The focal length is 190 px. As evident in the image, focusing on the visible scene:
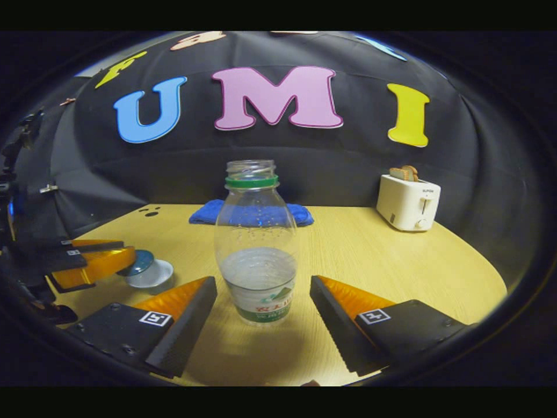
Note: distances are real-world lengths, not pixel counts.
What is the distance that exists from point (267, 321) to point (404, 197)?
1.567 feet

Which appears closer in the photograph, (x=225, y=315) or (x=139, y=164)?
(x=225, y=315)

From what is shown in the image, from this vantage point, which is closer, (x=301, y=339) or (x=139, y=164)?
(x=301, y=339)

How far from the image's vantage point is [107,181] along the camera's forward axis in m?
0.513

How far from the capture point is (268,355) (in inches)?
5.65

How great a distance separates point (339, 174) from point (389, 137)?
0.806 feet

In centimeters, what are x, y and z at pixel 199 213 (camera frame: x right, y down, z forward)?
(-22.1, 1.0, 50.6)

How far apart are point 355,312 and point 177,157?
667 millimetres

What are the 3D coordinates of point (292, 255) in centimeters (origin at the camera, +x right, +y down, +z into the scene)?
(1.3, 4.3, 15.5)

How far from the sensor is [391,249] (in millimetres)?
372

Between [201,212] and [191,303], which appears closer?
[191,303]

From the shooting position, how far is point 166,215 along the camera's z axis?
1.773 ft

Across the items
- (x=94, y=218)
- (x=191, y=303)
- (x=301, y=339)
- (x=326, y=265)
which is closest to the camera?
(x=191, y=303)

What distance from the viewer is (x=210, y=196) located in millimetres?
635

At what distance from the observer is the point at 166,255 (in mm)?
330

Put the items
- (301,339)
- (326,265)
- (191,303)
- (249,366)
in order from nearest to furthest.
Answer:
(191,303)
(249,366)
(301,339)
(326,265)

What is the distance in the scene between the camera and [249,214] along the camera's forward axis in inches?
5.36

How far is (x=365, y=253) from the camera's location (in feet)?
1.180

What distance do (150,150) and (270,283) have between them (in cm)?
67.0

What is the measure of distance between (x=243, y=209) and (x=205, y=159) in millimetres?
517

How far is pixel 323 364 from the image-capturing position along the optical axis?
0.422 ft

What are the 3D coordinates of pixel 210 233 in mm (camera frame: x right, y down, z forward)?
(-162, 64, 437)

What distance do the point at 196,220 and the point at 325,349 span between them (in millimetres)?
468
